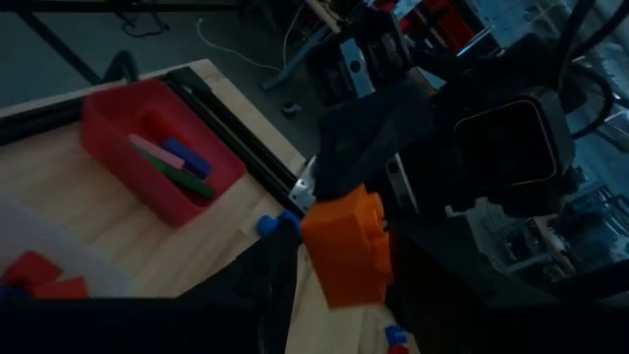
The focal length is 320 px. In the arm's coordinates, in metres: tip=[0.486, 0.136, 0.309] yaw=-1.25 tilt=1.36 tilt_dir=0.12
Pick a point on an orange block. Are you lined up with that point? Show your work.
Orange block: at (346, 239)
Where the gripper would land if lowered straight down: (346, 235)
Offset right in the picture ≈ -0.005 m
Offset up in the picture ≈ -0.009 m
Picture right, in the arm's axes = (cos(yaw), sin(yaw)) = (cos(-1.25), sin(-1.25)) = (0.315, -0.949)
Picture up, in the arm's axes = (-sin(yaw), cos(yaw)) = (0.949, 0.315)
Move = offset right × picture right + offset up × picture up = -0.005 × (0.315, -0.949) + (-0.009) × (0.949, 0.315) = (-0.010, 0.002) m
Goal = tip + move = (0.486, 0.136) + (-0.010, 0.002) = (0.476, 0.138) m
Length of the move = √((-0.010)² + 0.002²) = 0.010 m
Lined up (within 0.02 m)? 0.010 < 0.02, so yes
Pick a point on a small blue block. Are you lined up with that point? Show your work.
Small blue block: at (198, 165)
Where the gripper would land if lowered straight down: (346, 235)
Offset right in the picture ≈ -0.015 m
Offset up in the picture ≈ 0.296 m
Picture right, in the arm's axes = (cos(yaw), sin(yaw)) = (cos(-1.25), sin(-1.25)) = (0.315, -0.949)
Picture up, in the arm's axes = (-sin(yaw), cos(yaw)) = (0.949, 0.315)
Move = offset right × picture right + offset up × picture up = -0.015 × (0.315, -0.949) + 0.296 × (0.949, 0.315) = (0.276, 0.107) m
Goal = tip + move = (0.486, 0.136) + (0.276, 0.107) = (0.762, 0.243) m
Length of the move = √(0.276² + 0.107²) = 0.296 m
Lined up (within 0.02 m)? 0.296 ≥ 0.02, so no
